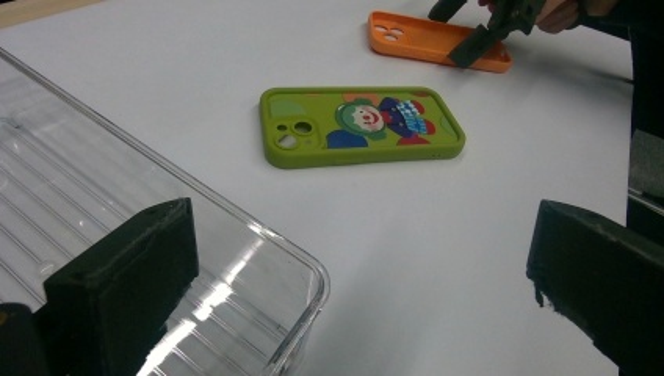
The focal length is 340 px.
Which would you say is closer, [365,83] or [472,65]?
[365,83]

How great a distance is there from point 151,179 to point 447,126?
215mm

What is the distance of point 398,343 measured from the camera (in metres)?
0.168

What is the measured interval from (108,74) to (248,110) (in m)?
0.117

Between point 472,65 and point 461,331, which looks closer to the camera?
point 461,331

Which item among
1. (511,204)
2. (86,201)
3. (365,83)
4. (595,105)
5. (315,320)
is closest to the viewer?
(315,320)

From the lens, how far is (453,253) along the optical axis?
0.206 meters

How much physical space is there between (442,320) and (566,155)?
199 mm

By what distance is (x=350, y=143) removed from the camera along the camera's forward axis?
0.782ft

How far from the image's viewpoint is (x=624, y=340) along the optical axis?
65mm

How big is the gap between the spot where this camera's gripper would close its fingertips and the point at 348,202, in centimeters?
10.5

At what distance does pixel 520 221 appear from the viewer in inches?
9.04

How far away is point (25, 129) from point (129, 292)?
0.775 feet

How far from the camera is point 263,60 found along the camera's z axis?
311 millimetres

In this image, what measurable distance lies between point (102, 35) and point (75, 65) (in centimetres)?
4.9

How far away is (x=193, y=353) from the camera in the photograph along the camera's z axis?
0.152 meters

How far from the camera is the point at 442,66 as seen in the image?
1.139 ft

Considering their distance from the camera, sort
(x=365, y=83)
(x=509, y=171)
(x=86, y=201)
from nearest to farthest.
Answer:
(x=86, y=201)
(x=509, y=171)
(x=365, y=83)

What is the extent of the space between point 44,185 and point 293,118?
0.156 metres

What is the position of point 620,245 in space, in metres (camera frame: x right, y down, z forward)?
(0.055, 0.011, 0.064)

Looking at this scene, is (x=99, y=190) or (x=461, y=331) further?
(x=99, y=190)

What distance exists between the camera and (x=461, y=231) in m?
0.217

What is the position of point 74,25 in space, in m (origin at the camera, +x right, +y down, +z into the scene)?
(-0.234, -0.147, 0.306)

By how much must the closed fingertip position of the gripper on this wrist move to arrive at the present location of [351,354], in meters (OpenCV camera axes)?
(0.000, 0.072, 0.048)

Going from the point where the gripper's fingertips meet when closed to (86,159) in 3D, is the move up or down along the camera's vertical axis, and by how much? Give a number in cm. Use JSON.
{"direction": "up", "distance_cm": 2.6}

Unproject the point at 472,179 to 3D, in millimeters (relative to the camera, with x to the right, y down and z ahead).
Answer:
(103, -6, 249)

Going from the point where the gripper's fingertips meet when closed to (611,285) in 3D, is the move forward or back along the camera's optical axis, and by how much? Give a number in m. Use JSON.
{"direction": "back", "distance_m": 0.047}
